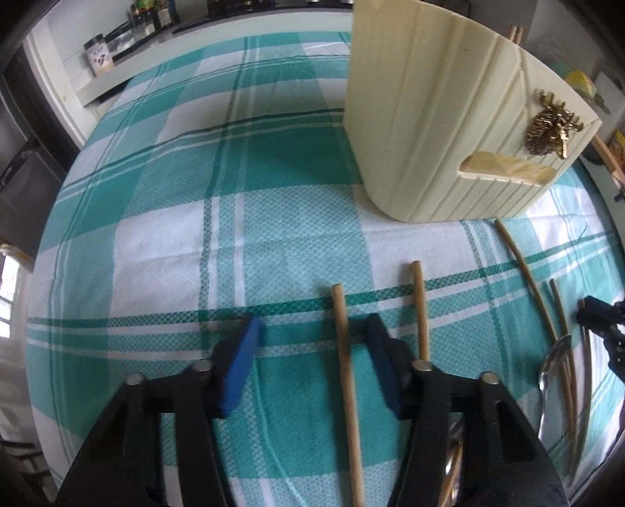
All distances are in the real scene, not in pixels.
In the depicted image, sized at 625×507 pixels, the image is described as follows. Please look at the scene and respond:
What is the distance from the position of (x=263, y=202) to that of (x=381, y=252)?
0.08 m

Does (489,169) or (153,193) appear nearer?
(489,169)

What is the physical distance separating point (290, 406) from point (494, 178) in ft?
0.55

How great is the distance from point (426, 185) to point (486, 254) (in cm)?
7.7

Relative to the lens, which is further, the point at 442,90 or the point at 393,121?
the point at 393,121

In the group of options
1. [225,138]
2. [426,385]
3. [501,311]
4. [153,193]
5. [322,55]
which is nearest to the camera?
[426,385]

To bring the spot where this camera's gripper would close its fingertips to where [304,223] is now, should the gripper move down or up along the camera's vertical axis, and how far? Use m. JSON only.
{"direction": "up", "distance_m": 0.056}

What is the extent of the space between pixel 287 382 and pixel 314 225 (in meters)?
0.09

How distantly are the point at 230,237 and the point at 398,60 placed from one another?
13.3cm

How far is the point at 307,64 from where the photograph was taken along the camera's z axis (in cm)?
24.8

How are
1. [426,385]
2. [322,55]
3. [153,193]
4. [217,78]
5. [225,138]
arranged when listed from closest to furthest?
[426,385] → [153,193] → [225,138] → [217,78] → [322,55]

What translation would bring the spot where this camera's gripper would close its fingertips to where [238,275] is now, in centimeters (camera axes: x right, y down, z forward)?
(-4.1, -2.5, 0.3)

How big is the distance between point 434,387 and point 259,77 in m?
0.33

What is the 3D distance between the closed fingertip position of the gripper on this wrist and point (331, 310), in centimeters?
1.5

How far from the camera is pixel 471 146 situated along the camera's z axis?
0.08 meters

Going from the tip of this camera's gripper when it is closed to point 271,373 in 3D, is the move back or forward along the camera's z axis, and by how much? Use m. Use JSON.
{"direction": "back", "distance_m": 0.018}

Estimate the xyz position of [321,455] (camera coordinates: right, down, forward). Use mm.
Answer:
(6, 102, 93)

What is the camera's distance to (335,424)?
0.10m

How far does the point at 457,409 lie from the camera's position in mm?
61

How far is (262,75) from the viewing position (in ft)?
0.77

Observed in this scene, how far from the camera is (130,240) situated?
0.471ft

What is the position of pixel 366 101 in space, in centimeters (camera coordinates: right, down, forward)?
(3.4, -9.6, 12.1)

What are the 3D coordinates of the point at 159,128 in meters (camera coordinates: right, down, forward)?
(-0.167, -0.143, 0.200)

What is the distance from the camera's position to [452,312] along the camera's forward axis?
0.402 ft

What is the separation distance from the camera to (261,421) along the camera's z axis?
101 mm

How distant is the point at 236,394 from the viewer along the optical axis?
0.07 m

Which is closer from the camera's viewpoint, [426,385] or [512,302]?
[426,385]
